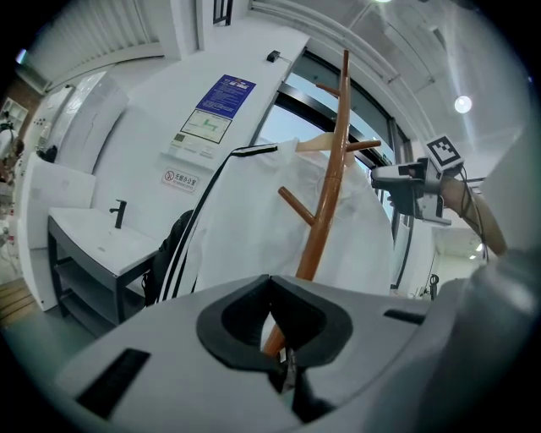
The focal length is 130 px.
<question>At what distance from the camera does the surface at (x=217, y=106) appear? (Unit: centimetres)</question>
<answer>71.8</answer>
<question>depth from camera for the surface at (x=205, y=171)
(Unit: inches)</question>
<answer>28.9</answer>
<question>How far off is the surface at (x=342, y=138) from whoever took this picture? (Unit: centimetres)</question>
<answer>22.7</answer>
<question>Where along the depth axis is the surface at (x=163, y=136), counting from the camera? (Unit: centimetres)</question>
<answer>63.4</answer>
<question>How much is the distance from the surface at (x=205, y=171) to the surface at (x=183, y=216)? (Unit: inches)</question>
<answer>12.8</answer>
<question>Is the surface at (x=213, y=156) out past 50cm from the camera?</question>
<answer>Yes.</answer>
